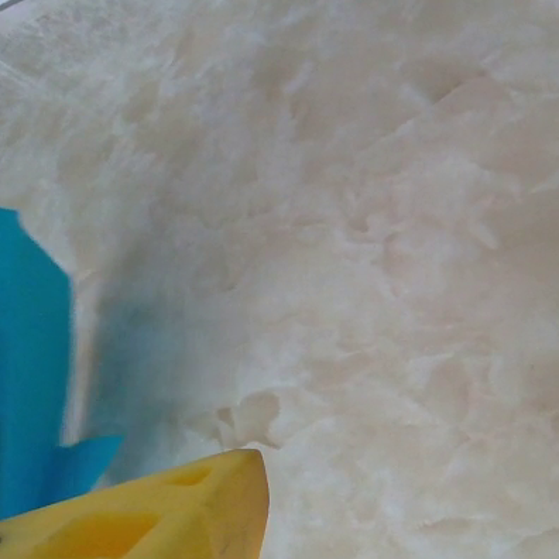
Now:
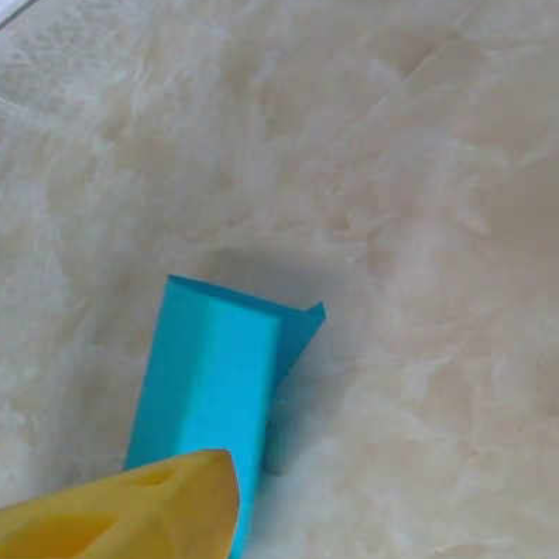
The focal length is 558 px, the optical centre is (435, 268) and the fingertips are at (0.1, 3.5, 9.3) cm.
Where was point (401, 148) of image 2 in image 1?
[424, 166]
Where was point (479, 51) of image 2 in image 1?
[503, 90]
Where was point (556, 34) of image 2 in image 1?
out of view
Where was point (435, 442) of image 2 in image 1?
[432, 427]
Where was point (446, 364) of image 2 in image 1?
[448, 360]
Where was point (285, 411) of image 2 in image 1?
[290, 391]
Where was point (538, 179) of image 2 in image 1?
[546, 207]
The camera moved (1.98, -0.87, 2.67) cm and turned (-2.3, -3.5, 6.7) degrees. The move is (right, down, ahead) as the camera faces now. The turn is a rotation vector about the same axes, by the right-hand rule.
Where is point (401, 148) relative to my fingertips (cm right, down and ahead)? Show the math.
In image 1: (424, 166)
Lens distortion: small
Without the rotation = (424, 166) rotated by (2.3, 3.5, -6.7) degrees = (445, 143)
Shift in x = 445 − 401 = 44 px
Pixels from centre = 445 − 435 = 10 px
Depth = (focal length × move right − pixels from centre × move ahead) ÷ shift = (558 × 1.98 − 10 × 2.67) ÷ 44 = (1104.84 − 26.7) ÷ 44 = 1078.14 ÷ 44 = 24.5 cm
Right of the camera = (x − centre x) × depth ÷ focal length = (401 − 435) × 24.5 ÷ 558 = -1.5 cm
Down from the camera = (y − centre y) × depth ÷ focal length = (148 − 268) × 24.5 ÷ 558 = -5.3 cm
From the fingertips = (right, down, depth) − fingertips = (-1.5, -5.3, 24.5) − (0.1, 3.5, 9.3) = (-1.6, -8.8, 15.2) cm
Is that point where the fingertips would close? no
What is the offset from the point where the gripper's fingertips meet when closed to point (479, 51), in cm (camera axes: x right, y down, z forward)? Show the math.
In image 1: (503, 90)
Lens distortion: small
Without the rotation = (503, 90) rotated by (2.3, 3.5, -6.7) degrees = (516, 54)
Shift in x = 516 − 479 = 37 px
Pixels from centre = 516 − 435 = 81 px
Depth = (focal length × move right − pixels from centre × move ahead) ÷ shift = (558 × 1.98 − 81 × 2.67) ÷ 37 = (1104.84 − 216.27) ÷ 37 = 888.57 ÷ 37 = 24.0 cm
Right of the camera = (x − centre x) × depth ÷ focal length = (479 − 435) × 24.0 ÷ 558 = 1.9 cm
Down from the camera = (y − centre y) × depth ÷ focal length = (51 − 268) × 24.0 ÷ 558 = -9.3 cm
From the fingertips = (right, down, depth) − fingertips = (1.9, -9.3, 24.0) − (0.1, 3.5, 9.3) = (1.8, -12.8, 14.7) cm
Is that point where the fingertips would close? no
